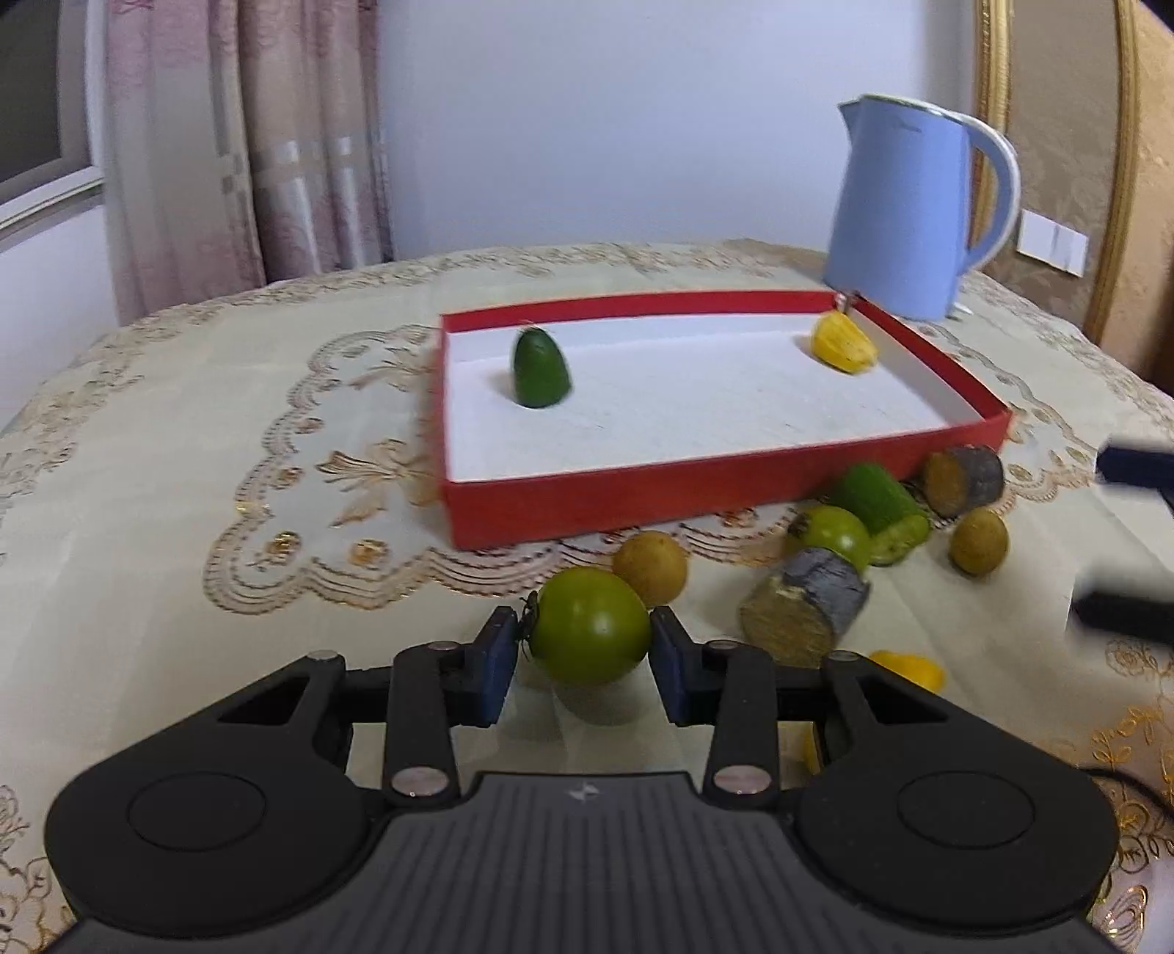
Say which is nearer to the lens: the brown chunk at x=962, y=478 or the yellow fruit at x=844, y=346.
The brown chunk, by the look of it.

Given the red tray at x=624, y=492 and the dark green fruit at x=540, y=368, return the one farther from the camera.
The dark green fruit, I'd say.

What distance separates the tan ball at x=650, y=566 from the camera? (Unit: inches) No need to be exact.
About 7 inches.

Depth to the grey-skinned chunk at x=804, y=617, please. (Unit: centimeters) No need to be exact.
Roughly 16 centimeters.

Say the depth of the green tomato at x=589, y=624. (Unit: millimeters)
It's about 132 millimeters away.

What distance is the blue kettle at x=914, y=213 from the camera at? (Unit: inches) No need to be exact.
The blue kettle at x=914, y=213 sits about 17 inches away.

